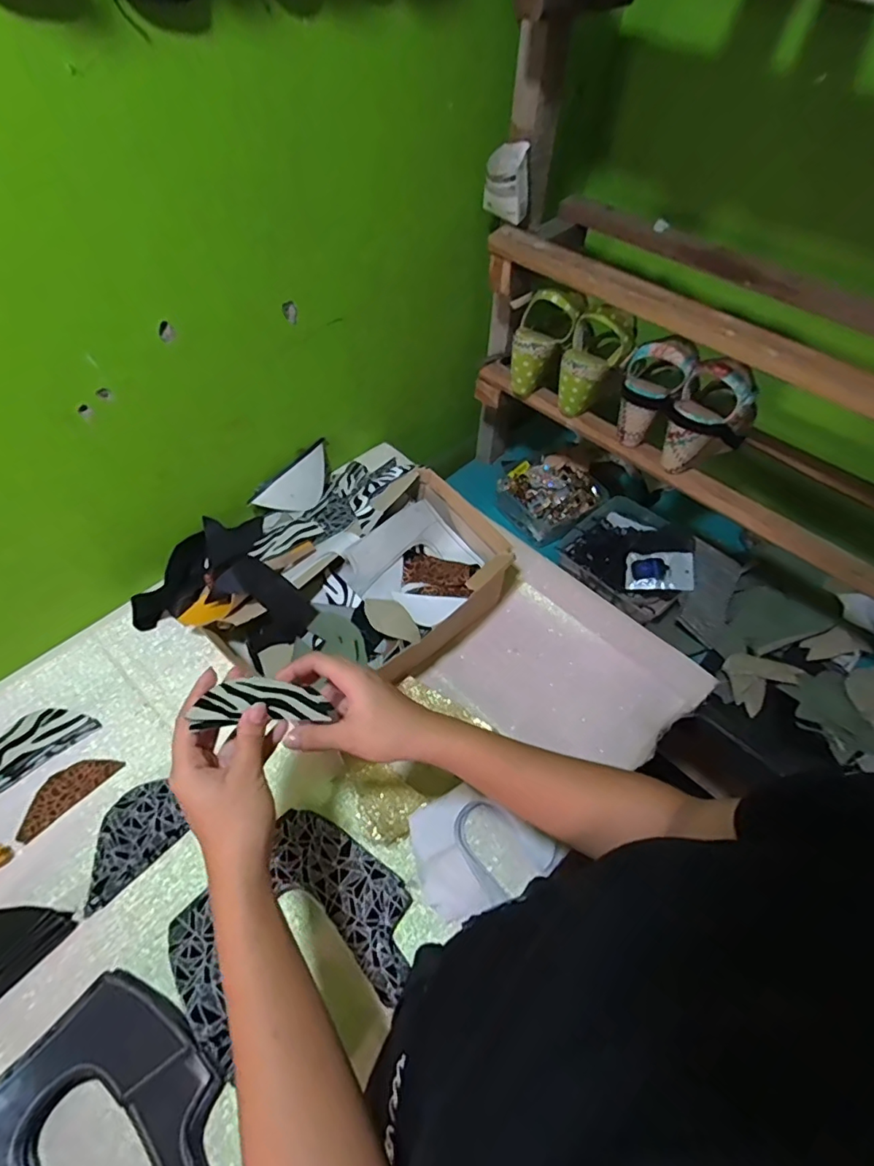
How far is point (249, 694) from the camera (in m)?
0.406
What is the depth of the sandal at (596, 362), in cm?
75.0
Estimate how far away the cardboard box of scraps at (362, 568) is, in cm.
66.4
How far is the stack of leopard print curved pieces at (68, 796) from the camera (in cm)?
57.7
